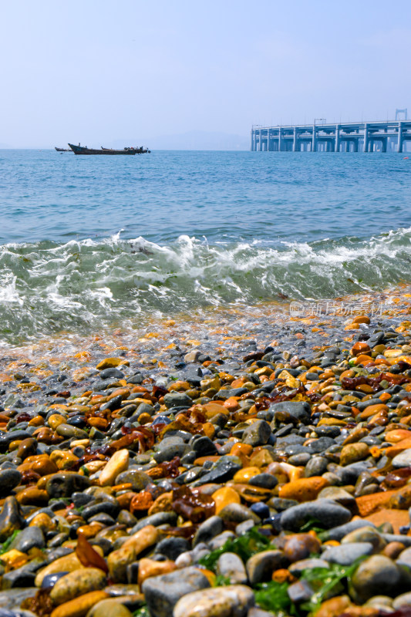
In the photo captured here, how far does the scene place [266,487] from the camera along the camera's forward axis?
9.15 ft

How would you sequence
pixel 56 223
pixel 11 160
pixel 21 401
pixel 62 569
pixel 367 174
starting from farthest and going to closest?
pixel 11 160 > pixel 367 174 > pixel 56 223 > pixel 21 401 > pixel 62 569

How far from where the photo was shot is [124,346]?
7.03 metres

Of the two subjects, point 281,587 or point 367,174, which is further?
point 367,174

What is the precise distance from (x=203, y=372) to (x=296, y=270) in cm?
595

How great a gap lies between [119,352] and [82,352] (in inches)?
20.5

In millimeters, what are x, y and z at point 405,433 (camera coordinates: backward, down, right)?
(-3242, 814, 1305)

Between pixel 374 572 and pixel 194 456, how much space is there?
1.80m

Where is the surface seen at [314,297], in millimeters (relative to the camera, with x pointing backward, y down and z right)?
(-9820, -221, 2167)

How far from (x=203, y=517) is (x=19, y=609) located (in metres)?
0.92

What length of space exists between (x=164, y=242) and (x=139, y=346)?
6.68 m

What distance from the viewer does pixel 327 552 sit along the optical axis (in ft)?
6.49

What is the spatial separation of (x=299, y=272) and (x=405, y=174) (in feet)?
126

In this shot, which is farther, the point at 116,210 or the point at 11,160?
the point at 11,160

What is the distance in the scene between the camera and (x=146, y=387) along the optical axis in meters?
5.43

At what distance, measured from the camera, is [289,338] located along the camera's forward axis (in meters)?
6.90

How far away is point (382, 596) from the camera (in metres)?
1.75

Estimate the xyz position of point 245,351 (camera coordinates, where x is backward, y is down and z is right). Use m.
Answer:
(-6.42, 0.55, 0.52)

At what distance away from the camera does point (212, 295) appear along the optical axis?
9633mm

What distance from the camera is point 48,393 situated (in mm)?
5531

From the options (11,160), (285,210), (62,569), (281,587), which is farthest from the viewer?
(11,160)

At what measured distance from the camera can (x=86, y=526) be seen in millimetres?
2754

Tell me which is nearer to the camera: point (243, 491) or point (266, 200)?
point (243, 491)
